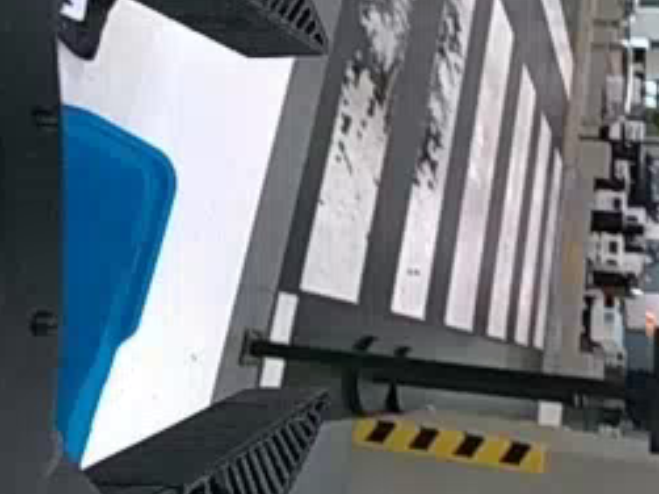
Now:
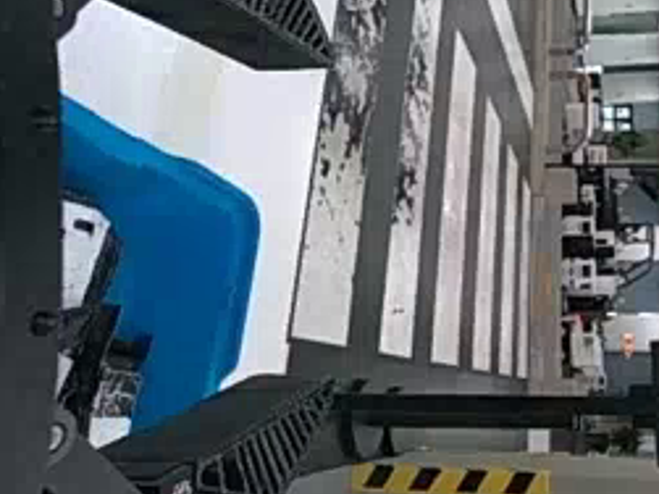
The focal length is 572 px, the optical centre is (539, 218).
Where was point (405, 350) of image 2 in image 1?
[418, 311]
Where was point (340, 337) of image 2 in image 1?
[350, 293]
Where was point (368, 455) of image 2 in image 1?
[372, 409]
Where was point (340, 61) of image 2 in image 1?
[368, 17]
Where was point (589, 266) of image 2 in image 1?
[617, 243]
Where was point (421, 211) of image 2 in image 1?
[444, 175]
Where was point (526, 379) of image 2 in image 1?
[542, 349]
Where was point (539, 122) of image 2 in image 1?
[577, 93]
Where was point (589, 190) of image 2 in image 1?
[623, 165]
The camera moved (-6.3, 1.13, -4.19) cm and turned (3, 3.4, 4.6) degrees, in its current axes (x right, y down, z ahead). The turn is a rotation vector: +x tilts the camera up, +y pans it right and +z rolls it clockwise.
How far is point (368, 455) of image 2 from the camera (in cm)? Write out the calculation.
Same point in image 1: (372, 409)
Lens distortion: small
Corrected for the turn = (372, 409) rotated by (-3, -3.4, -4.6) degrees = (349, 462)
Shift in x = 349 - 368 = -19 px
Pixels from centre = 349 - 539 = -190 px
Depth = (focal length · move right - pixels from centre · move ahead) / shift = (572 · (-6.3) - (-190) · (-4.19)) / (-19) = (-3603.6 - 796.1) / (-19) = -4399.7 / (-19) = 231.6 cm
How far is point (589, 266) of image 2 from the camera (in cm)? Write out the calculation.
Same point in image 1: (617, 243)
Lens distortion: small
Corrected for the turn = (617, 243) rotated by (-3, -3.4, -4.6) degrees = (586, 268)
Shift in x = 586 - 589 = -3 px, too small to triangulate
Depth by eye ≈ 966.8 cm
